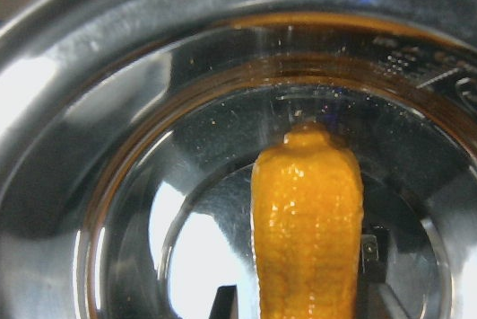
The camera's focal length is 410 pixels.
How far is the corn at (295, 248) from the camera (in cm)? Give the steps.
Physical size ~ 3.8 cm
Opposite edges: (254, 248), (359, 248)
Size in the image = 359 - 254 = 105 px
Distance from the camera = focal length * physical size / size in the image = 410 * 3.8 / 105 = 14.8 cm
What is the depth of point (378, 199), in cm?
19.2
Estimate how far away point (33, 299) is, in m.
0.148
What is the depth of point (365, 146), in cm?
18.2
